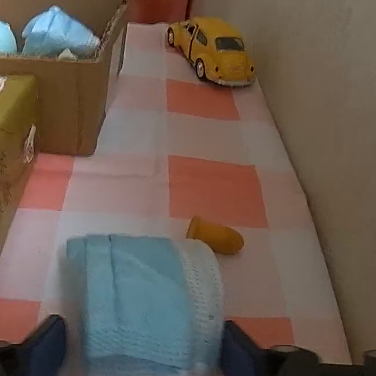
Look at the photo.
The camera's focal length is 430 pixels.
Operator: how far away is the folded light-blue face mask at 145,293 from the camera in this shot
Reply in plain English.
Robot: I'd say 12.5 centimetres.
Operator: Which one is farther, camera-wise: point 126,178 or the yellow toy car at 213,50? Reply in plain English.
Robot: The yellow toy car at 213,50 is more distant.
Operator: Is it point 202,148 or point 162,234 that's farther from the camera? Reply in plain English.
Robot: Point 202,148 is more distant.
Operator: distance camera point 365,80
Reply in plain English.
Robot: It's about 20.8 centimetres away.
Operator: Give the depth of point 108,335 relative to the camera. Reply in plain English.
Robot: About 11.2 centimetres.
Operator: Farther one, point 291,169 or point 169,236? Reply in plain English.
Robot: Point 291,169.
